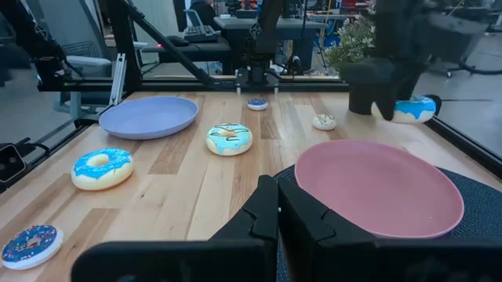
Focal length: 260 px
Input: Lining up with the dark blue sprinkled donut located at (18, 251) — what's the left/right and up/down move for the gripper?
Output: 0.235 m left and 0.128 m down, roughly.
Input: Sideways adjustment for the pink plate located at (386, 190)?
Output: It comes to 0.167 m right.
Input: How much up or down, in gripper terms, separates the jaws' aim from the pink plate?
Output: Move 0.123 m down.
Input: Project the fingertip-to-pink plate vector onto the approach axis: how long is it?
Output: Roughly 0.196 m ahead of the tips.
